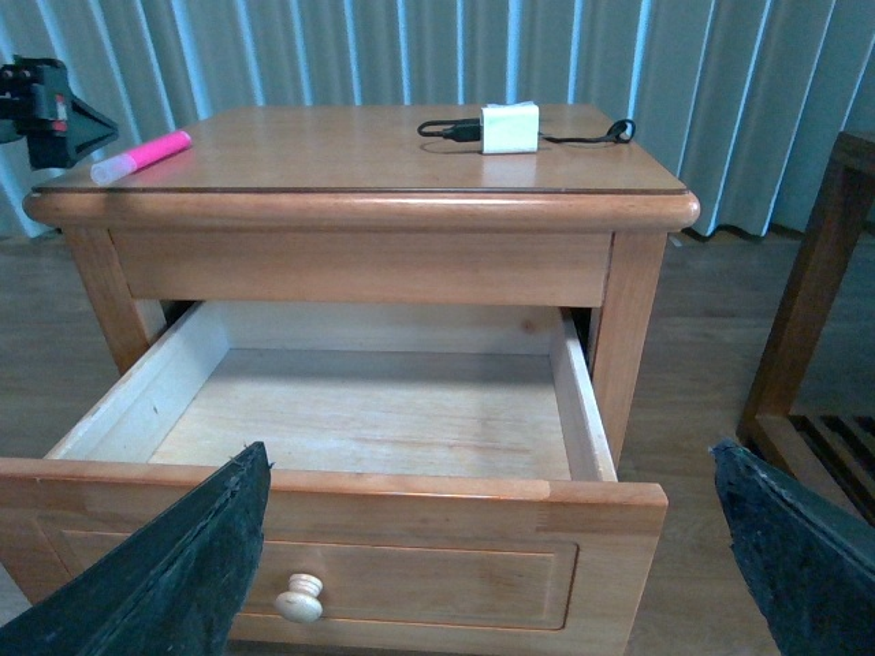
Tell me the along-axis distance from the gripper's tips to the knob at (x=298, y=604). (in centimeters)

9.6

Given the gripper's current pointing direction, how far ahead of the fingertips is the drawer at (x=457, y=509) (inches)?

4.1

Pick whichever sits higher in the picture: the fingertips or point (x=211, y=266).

Point (x=211, y=266)

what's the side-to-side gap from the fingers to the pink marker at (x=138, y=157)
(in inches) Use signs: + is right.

-9.8

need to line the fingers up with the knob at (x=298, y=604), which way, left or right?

left

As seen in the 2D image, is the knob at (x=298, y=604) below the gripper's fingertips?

Yes

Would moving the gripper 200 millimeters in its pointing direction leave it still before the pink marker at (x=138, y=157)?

Yes

